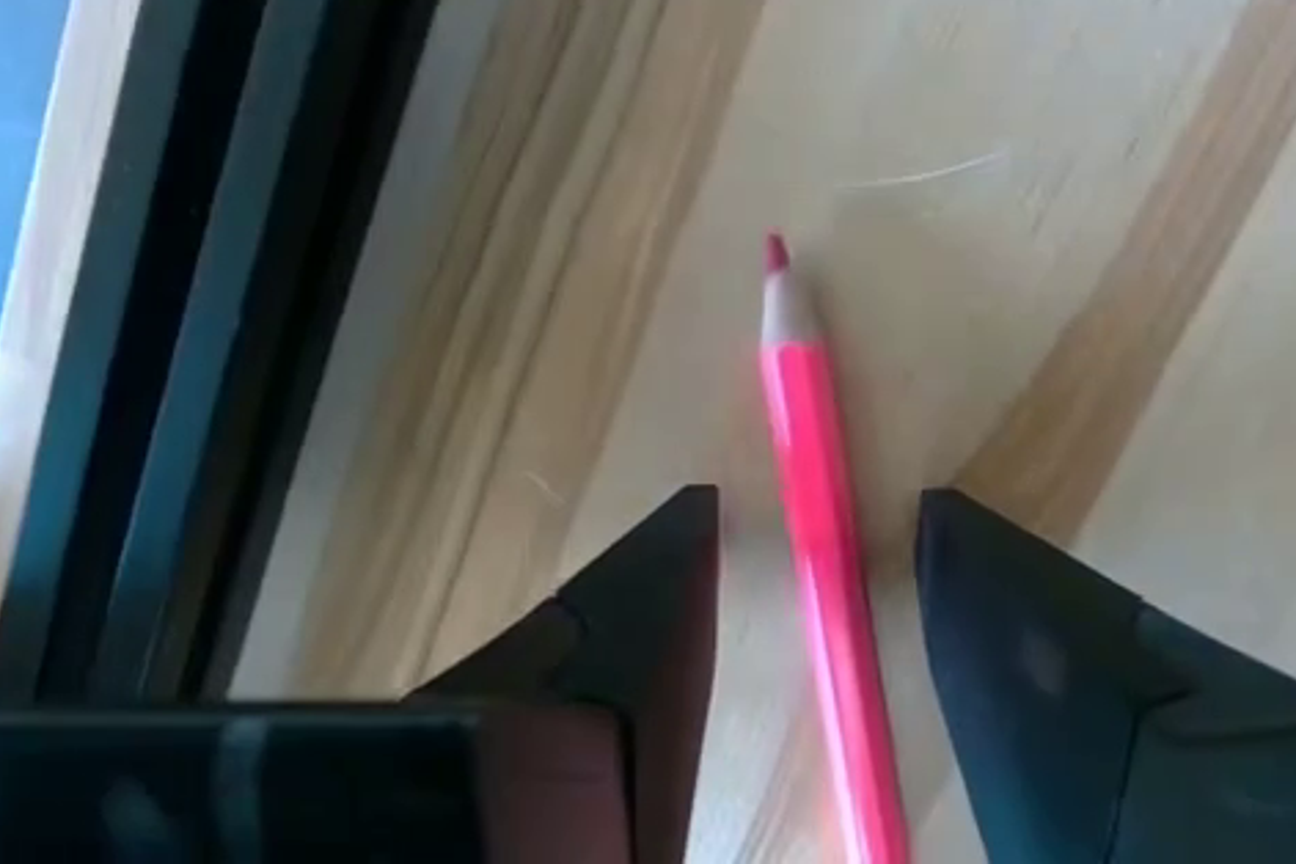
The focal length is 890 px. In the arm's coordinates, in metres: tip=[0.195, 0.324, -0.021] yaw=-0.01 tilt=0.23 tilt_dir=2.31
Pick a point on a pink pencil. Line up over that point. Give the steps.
Pink pencil: pixel (824, 535)
Going straight down, the gripper lands at: (834, 531)
Error right in the image ≈ 0.000 m
Error up in the image ≈ 0.004 m
Image right, in the arm's axes = (cos(yaw), sin(yaw)) = (cos(-0.01), sin(-0.01)) = (1.000, -0.010)
Image up, in the arm's axes = (-sin(yaw), cos(yaw)) = (0.010, 1.000)
Move = error right × image right + error up × image up = 0.000 × (1.000, -0.010) + 0.004 × (0.010, 1.000) = (0.000, 0.004) m
Goal = tip + move = (0.195, 0.324) + (0.000, 0.004) = (0.195, 0.328) m
Distance to move = √(0.000² + 0.004²) = 0.004 m
Lined up already (within 0.02 m)? 0.004 < 0.02, so yes
